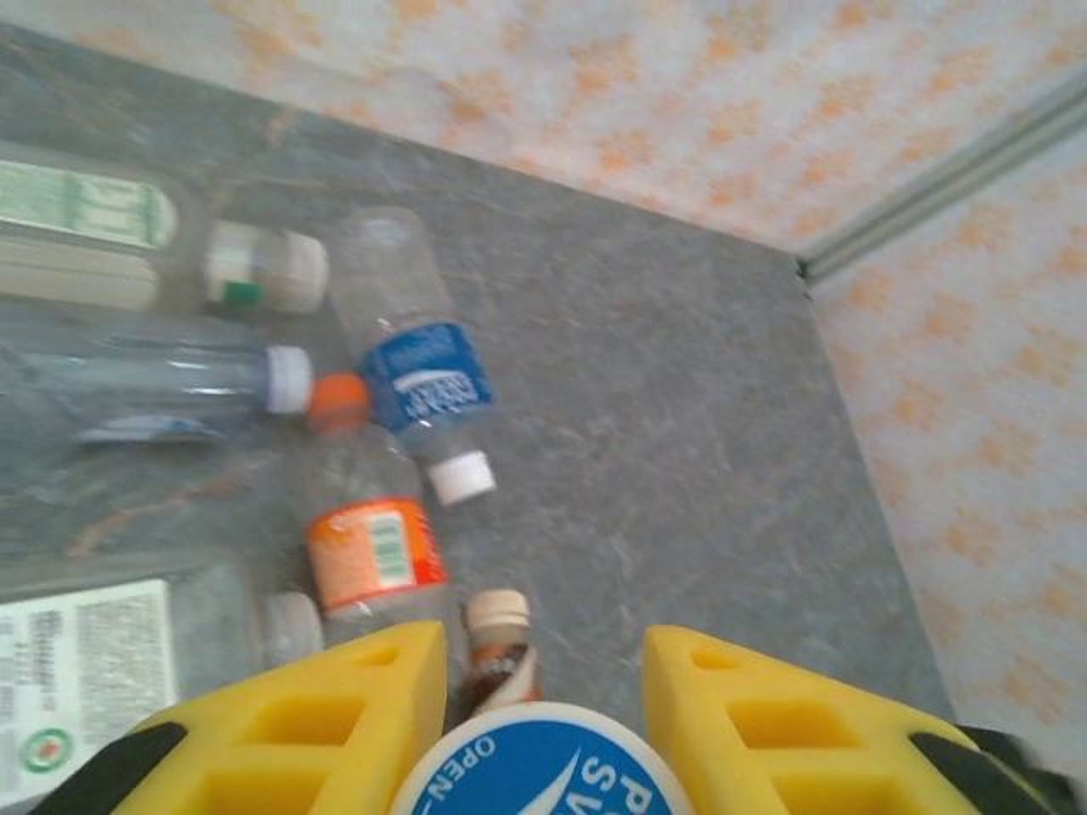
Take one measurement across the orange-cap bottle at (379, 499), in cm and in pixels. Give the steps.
True size ≈ 5.2 cm
Edge pixels: (307, 517), (420, 490)
Apparent size = √((420 - 307)² + (517 - 490)²) = 116 px
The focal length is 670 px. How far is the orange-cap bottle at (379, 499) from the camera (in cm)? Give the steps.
Depth = focal length · true size / apparent size = 670 · 5.2 / 116 = 30.0 cm
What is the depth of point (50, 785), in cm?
20.6
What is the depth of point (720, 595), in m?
0.48
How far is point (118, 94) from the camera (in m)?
0.36
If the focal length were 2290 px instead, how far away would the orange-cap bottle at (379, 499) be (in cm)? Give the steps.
Depth = focal length · true size / apparent size = 2290 · 5.2 / 116 = 102.7 cm
